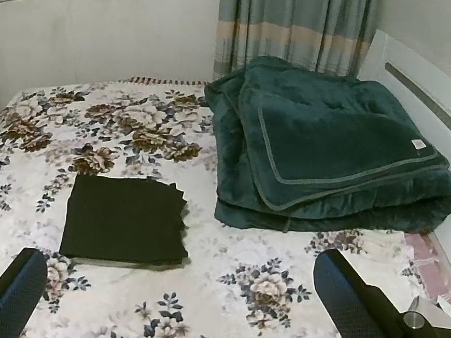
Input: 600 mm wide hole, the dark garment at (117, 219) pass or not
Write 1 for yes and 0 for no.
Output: 1
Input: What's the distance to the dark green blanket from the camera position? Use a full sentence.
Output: Looking through the camera, the dark green blanket is about 825 mm away.
